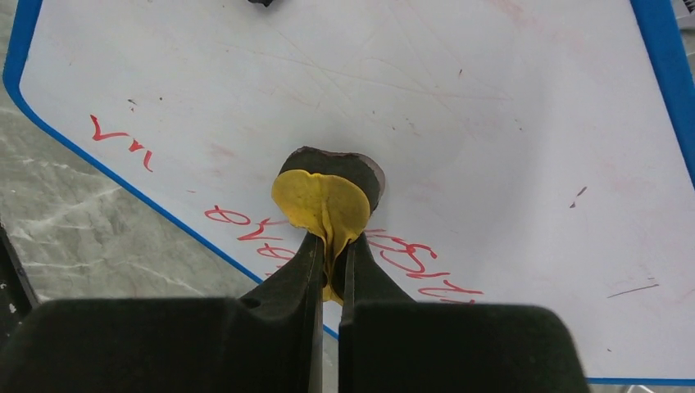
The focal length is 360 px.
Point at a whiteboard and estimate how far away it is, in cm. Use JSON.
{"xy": [493, 94], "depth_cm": 10.0}
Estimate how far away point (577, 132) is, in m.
0.102
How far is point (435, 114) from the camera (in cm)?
10.8
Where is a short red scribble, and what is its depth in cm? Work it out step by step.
Position in the image: (220, 212)
Edges: (209, 210), (248, 224)
Size in pixels = √((248 − 209)² + (224 − 210)²) = 41 px
Physical size ≈ 2.0 cm
Distance from the camera = focal length × physical size ÷ size in pixels = 360 × 2.0 ÷ 41 = 17.6 cm
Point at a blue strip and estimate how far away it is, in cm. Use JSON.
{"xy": [660, 33], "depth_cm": 8.0}
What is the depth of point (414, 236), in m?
0.151
